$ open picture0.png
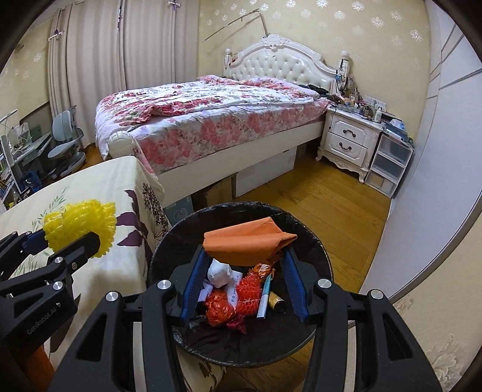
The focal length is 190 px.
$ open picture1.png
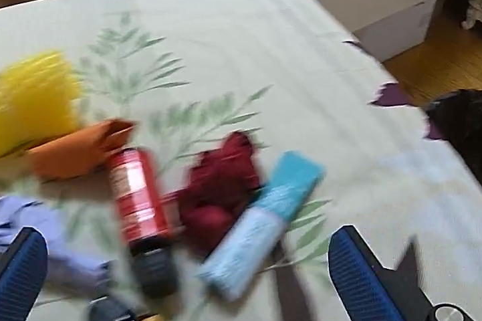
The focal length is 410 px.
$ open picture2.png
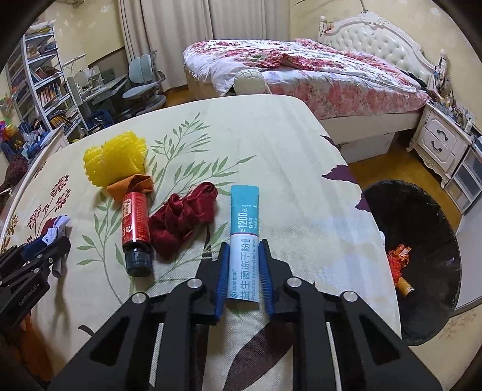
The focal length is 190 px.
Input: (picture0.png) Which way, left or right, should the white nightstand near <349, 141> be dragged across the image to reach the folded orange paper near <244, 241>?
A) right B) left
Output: B
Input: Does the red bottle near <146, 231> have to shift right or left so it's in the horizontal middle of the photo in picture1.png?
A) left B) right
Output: B
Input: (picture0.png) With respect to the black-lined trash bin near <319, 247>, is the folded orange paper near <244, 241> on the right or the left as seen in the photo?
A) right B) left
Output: B
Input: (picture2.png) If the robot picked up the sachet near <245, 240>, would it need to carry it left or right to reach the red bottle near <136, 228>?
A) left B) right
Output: A
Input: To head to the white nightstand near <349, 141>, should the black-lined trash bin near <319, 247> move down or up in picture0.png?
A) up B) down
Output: A
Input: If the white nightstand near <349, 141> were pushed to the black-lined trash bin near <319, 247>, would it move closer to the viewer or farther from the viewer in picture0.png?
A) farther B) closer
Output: B
